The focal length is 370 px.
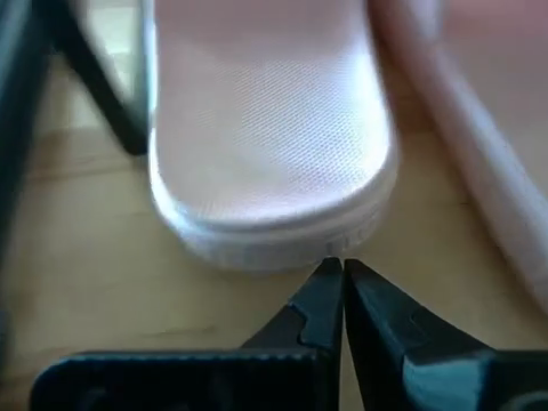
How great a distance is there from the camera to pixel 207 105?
123 mm

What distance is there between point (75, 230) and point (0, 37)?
0.104 metres

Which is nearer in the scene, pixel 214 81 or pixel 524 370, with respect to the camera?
pixel 524 370

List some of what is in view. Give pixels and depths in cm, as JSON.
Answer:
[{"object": "pink slide", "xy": [266, 127], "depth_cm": 11.9}]

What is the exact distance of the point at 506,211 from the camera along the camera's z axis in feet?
0.393

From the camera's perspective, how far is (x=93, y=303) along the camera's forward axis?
12.1 cm

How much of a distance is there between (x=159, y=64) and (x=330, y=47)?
0.200 ft

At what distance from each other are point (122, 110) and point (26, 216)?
49mm

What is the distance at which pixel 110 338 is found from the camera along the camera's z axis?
0.381ft

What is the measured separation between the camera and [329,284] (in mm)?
84

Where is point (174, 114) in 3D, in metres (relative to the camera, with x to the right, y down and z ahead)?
(-0.032, -0.029, 0.122)

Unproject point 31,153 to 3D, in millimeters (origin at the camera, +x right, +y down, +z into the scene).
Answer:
(-93, -20, 152)

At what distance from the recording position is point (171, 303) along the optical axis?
0.121m

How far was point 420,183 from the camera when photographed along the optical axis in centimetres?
14.1

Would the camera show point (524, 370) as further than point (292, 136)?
No

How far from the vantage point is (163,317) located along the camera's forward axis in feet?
0.389

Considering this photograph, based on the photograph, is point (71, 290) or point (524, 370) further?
point (71, 290)

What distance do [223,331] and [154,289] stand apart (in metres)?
0.026
